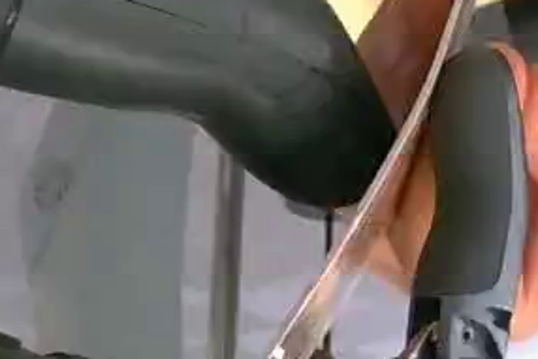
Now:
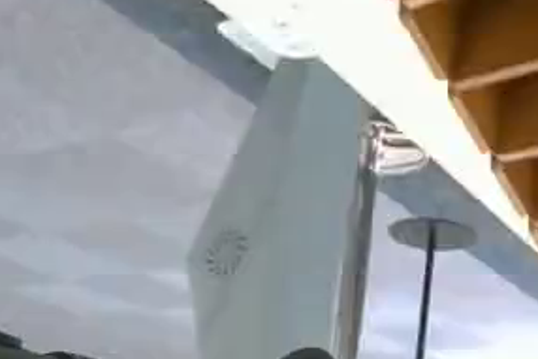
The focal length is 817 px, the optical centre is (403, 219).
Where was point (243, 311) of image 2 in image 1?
[70, 240]
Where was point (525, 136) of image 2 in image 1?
out of view
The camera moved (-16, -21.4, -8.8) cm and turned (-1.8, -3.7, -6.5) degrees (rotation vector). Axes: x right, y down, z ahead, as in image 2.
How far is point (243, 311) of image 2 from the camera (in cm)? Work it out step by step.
Match in image 1: (70, 240)
Lens distortion: small
With the camera's turn undone = (70, 240) rotated by (1.8, 3.7, 6.5) degrees = (131, 180)
Disparity in y = 180 - 311 = -131 px
Pixels from centre = 180 - 219 = -39 px
Depth = (focal length × move down - pixels from centre × move ahead) / disparity = (817 × (-21.4) - (-39) × (-8.8)) / (-131) = (-17483.8 - 343.2) / (-131) = -17827 / (-131) = 136.1 cm
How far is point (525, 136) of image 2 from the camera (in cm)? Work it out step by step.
Match in image 1: out of view, so can't triangulate
Depth by eye ≈ 22.0 cm
